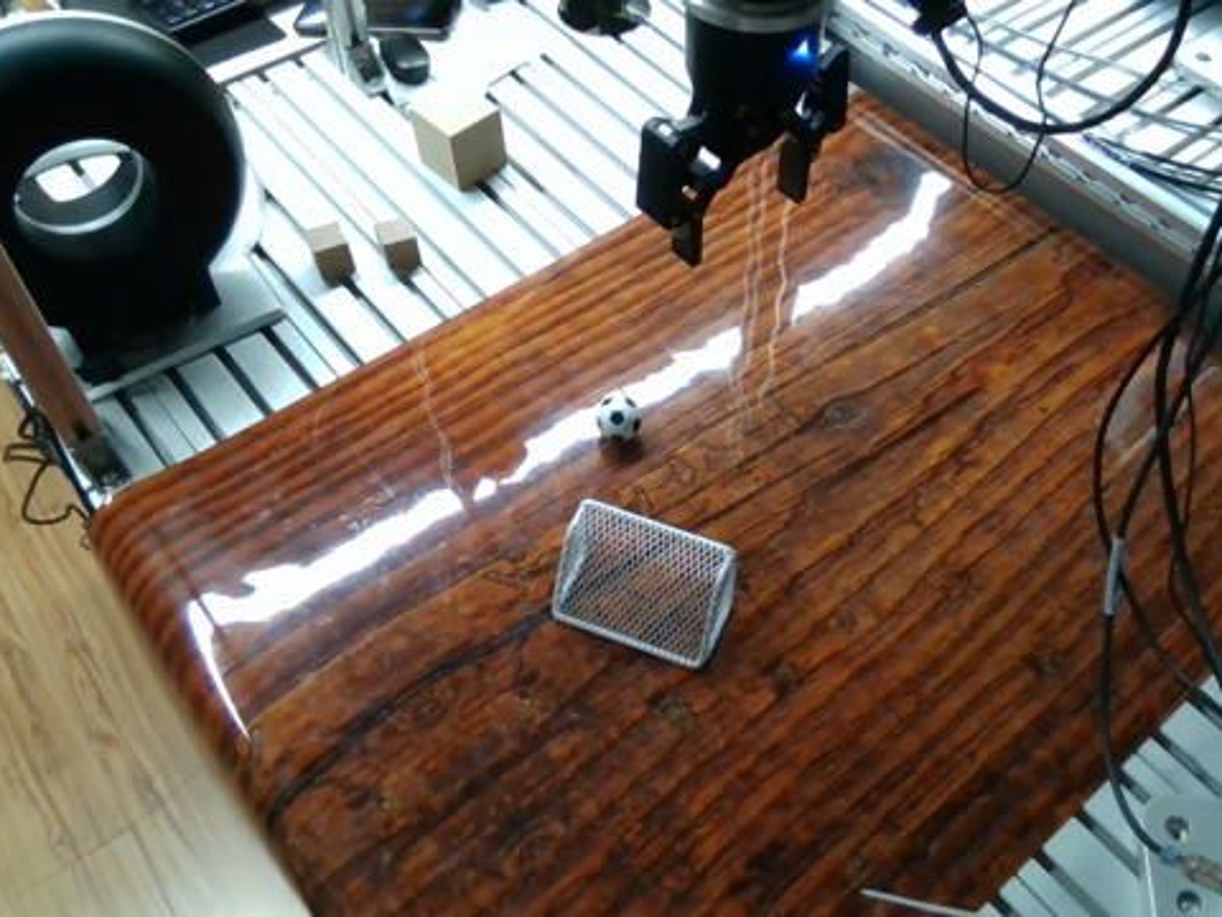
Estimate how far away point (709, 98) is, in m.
0.64
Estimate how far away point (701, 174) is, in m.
0.67
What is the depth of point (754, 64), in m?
0.61
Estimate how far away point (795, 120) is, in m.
0.69
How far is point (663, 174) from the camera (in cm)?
64.9
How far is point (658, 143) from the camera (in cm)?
64.1
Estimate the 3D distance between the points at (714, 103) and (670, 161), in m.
0.04
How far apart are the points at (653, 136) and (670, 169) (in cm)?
2.0
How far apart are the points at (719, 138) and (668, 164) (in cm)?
3.7
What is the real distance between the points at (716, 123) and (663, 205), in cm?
5.3
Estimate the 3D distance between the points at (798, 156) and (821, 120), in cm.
2.5
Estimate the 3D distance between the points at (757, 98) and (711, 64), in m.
0.03
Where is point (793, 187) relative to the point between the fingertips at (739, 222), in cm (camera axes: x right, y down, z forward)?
3.5, -2.5, 1.1
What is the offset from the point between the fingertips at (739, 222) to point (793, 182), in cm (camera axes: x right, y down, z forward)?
3.4, -2.8, 0.8
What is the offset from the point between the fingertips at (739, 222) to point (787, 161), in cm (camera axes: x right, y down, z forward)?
3.1, -3.9, 0.1
